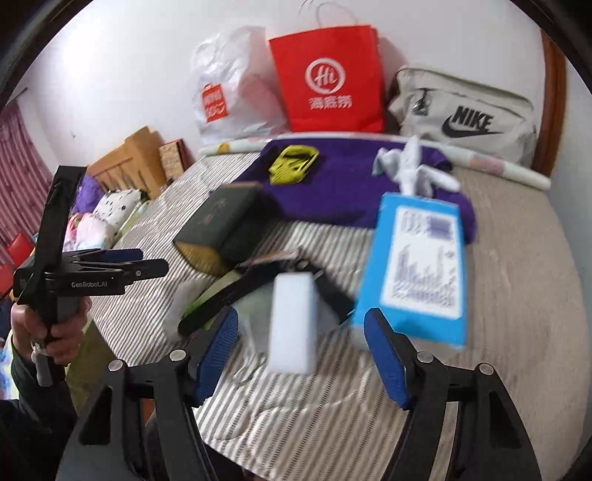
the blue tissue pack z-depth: 16.1 centimeters
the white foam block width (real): 3.4 centimeters
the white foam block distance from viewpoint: 16.8 centimeters
